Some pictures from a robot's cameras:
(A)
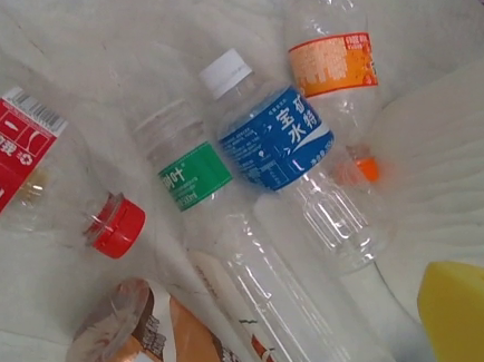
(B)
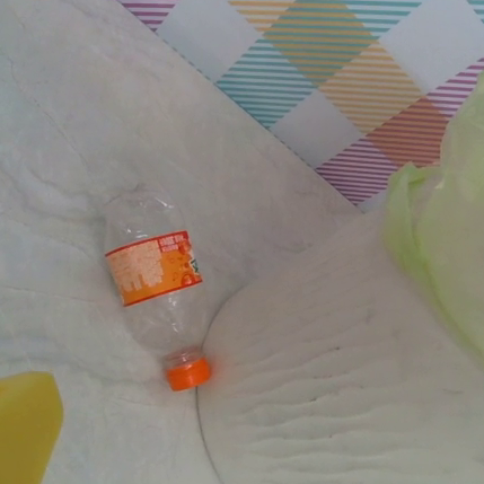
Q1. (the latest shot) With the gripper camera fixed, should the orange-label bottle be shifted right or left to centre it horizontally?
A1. Right.

